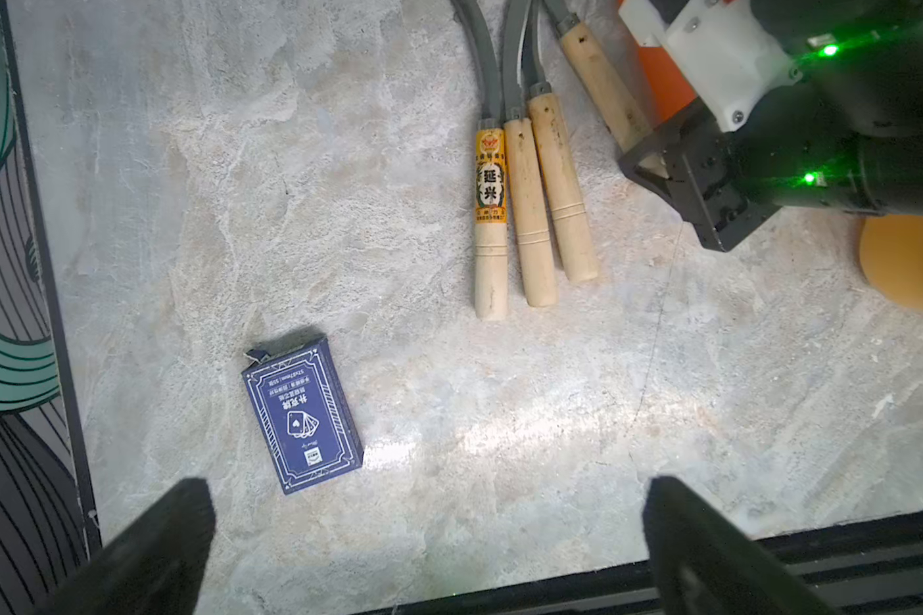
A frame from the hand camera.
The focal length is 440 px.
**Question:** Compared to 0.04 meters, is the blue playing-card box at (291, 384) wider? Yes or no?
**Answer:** Yes

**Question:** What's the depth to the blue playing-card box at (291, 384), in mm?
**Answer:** About 317 millimeters

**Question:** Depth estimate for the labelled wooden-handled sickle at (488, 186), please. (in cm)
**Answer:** About 31.6 centimeters

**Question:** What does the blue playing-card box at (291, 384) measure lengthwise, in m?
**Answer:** About 0.090 meters

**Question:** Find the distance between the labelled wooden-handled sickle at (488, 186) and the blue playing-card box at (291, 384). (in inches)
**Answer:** About 7.6 inches

